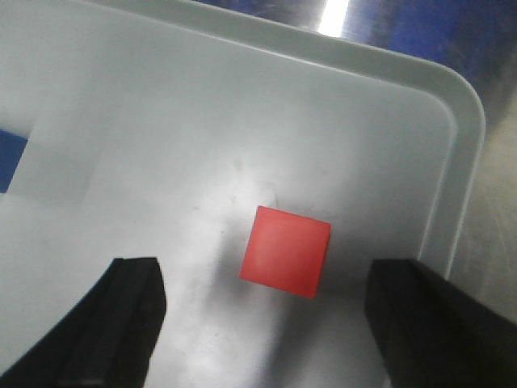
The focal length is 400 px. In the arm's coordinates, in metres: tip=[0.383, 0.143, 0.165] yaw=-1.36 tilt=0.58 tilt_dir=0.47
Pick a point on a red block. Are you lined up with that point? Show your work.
Red block: at (284, 258)
Where the gripper would land: (277, 273)
Error right in the picture ≈ 0.002 m
Error up in the picture ≈ 0.007 m
Picture right, in the arm's axes = (cos(yaw), sin(yaw)) = (cos(-1.36), sin(-1.36)) = (0.209, -0.978)
Picture up, in the arm's axes = (-sin(yaw), cos(yaw)) = (0.978, 0.209)
Move = error right × picture right + error up × picture up = 0.002 × (0.209, -0.978) + 0.007 × (0.978, 0.209) = (0.007, 0.000) m
Target = tip + move = (0.383, 0.143) + (0.007, 0.000) = (0.390, 0.143) m
Length of the move = √(0.007² + 0.000²) = 0.007 m
Lined up (within 0.02 m)? 0.007 < 0.02, so yes
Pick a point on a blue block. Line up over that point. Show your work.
Blue block: at (11, 143)
Where the gripper would land: (277, 273)
Error right in the picture ≈ -0.169 m
Error up in the picture ≈ 0.074 m
Picture right, in the arm's axes = (cos(yaw), sin(yaw)) = (cos(-1.36), sin(-1.36)) = (0.209, -0.978)
Picture up, in the arm's axes = (-sin(yaw), cos(yaw)) = (0.978, 0.209)
Move = error right × picture right + error up × picture up = -0.169 × (0.209, -0.978) + 0.074 × (0.978, 0.209) = (0.037, 0.181) m
Target = tip + move = (0.383, 0.143) + (0.037, 0.181) = (0.420, 0.324) m
Length of the move = √(0.037² + 0.181²) = 0.185 m
Lined up before the move (within 0.02 m)? 0.185 ≥ 0.02, so no
